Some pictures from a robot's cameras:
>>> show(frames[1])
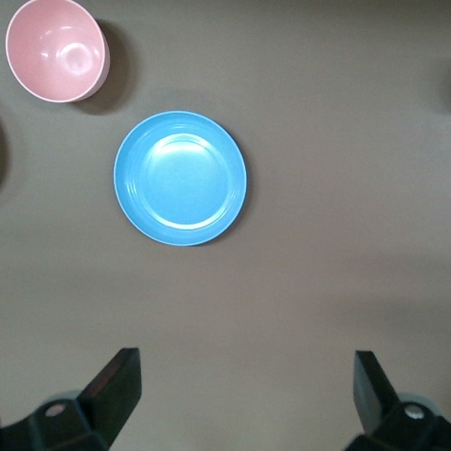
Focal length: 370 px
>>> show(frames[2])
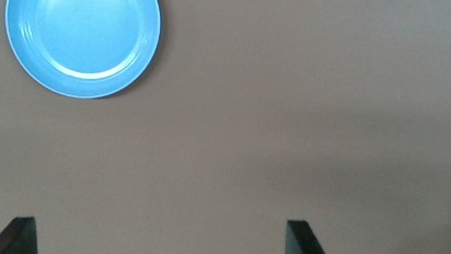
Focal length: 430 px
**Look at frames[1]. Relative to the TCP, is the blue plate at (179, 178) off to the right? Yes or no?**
No.

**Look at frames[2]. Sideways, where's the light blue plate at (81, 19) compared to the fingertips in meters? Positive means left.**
+0.130

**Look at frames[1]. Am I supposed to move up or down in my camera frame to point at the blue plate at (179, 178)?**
up

